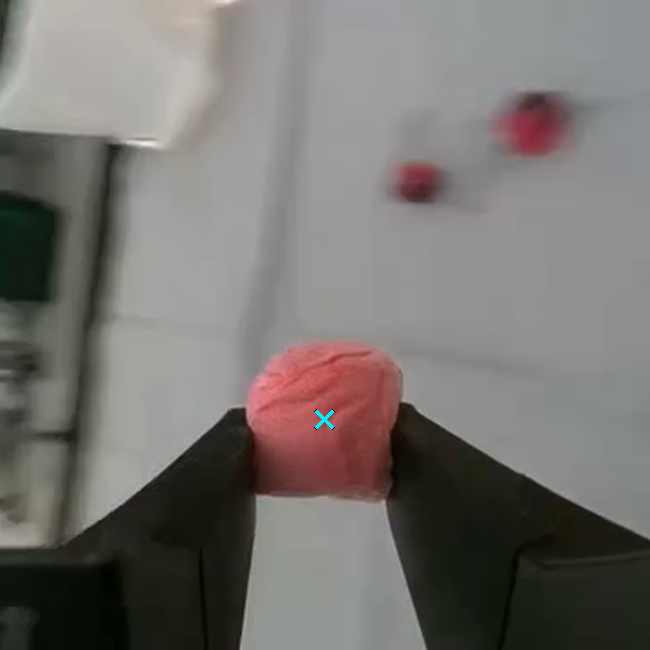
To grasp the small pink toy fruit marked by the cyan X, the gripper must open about 25 mm.
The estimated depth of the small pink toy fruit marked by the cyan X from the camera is 97 mm.
